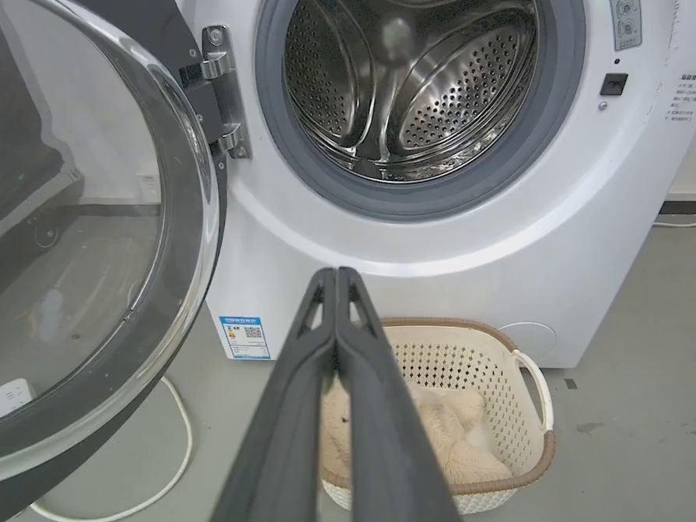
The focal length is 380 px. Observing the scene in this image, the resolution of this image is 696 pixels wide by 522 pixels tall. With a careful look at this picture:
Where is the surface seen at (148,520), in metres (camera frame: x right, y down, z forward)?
(-0.280, 0.363, 0.518)

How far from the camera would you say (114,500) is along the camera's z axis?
53.9 cm

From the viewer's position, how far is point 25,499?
0.299 metres

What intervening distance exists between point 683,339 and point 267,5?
89.5cm

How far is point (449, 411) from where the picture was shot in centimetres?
52.0

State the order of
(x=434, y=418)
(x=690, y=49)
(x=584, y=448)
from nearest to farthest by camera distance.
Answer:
(x=690, y=49) → (x=434, y=418) → (x=584, y=448)

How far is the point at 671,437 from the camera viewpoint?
0.570 meters

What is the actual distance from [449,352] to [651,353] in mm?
416

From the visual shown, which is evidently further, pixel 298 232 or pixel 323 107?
pixel 323 107

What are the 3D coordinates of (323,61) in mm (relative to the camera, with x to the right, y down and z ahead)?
(-47, -377, 708)

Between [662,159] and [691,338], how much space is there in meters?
0.511

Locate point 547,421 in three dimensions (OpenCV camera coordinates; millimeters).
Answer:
(229, 185, 434)

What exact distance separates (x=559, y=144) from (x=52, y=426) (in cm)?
53.1

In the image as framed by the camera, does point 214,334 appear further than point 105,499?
Yes

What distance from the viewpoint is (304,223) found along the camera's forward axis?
51.5cm

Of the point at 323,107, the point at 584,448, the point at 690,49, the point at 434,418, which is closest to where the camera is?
the point at 690,49

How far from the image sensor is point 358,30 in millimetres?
686

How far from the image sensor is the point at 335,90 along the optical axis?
74.4 cm

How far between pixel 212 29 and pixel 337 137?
0.448 m

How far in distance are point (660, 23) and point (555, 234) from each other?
9.32 inches

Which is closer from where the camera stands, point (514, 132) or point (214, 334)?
point (514, 132)

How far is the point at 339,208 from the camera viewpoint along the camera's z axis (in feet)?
1.642

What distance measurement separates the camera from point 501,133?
455 mm
